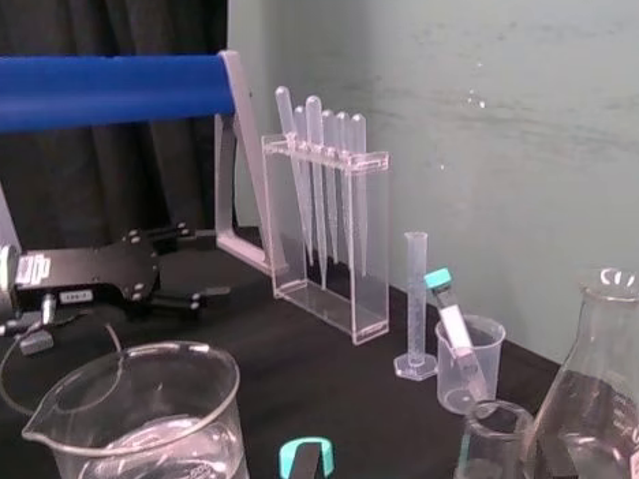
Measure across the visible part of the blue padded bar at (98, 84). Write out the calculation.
Physical span ≈ 7.1 cm
Opposite edges: (98, 56), (99, 124)
Span in the image = √((99 - 98)² + (124 - 56)²) = 68 px
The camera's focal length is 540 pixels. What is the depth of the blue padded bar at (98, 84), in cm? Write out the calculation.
Depth = focal length × physical span / span in the image = 540 × 7.1 / 68 = 56.4 cm
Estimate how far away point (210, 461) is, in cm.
26.3
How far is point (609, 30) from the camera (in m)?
0.650
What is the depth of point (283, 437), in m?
0.416
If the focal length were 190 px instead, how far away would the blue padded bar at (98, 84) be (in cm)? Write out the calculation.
Depth = focal length × physical span / span in the image = 190 × 7.1 / 68 = 19.8 cm
